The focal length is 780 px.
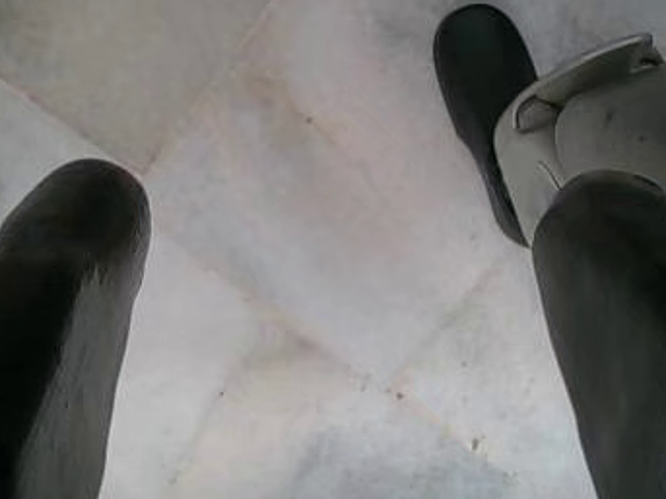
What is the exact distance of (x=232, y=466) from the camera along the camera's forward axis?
68.0 cm

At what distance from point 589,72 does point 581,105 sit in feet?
0.125

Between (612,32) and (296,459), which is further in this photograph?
(296,459)

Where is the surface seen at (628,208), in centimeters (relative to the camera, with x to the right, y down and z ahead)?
(3.4, -0.5, 9.3)

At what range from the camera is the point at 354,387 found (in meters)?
0.656

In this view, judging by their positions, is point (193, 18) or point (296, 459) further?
point (296, 459)

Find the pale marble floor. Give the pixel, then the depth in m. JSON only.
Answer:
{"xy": [247, 99], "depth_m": 0.600}

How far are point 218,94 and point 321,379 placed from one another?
0.247 meters

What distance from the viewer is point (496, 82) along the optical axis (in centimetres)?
56.8

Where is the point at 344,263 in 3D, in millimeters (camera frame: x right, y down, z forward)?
(10, 11, 632)

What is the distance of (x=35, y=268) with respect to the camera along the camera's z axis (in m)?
0.074

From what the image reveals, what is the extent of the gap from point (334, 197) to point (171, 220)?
133 mm

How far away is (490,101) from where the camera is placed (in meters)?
0.570

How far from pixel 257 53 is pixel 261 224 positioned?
0.443ft

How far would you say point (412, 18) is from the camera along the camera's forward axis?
1.896 feet

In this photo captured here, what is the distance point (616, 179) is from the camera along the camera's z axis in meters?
0.100

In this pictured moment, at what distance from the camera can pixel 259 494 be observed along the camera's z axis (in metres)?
0.685
